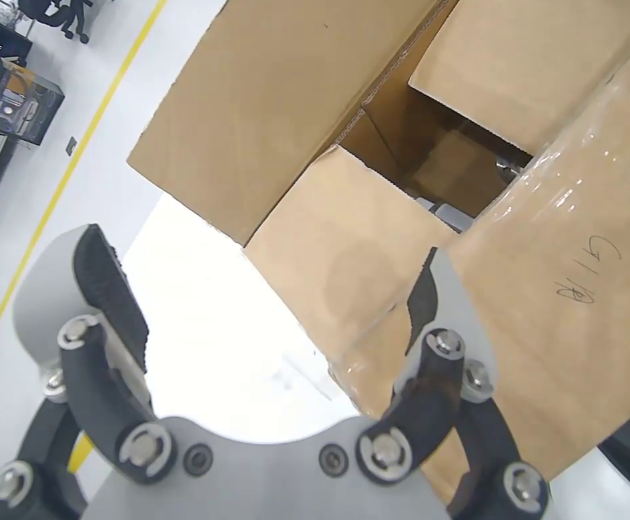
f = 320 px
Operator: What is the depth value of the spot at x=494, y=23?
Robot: It's roughly 8.4 inches from the lens.
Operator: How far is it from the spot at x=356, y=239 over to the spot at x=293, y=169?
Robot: My estimate is 3.2 inches.
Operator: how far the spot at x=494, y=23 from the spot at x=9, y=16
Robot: Just about 182.4 inches.
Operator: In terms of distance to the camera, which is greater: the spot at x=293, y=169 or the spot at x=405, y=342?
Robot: The spot at x=293, y=169 is further.
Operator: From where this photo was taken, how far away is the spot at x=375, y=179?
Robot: Estimated at 9.0 inches.
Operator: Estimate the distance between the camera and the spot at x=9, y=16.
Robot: About 99.4 inches.
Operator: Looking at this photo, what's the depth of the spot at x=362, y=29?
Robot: The spot at x=362, y=29 sits about 8.9 inches away.
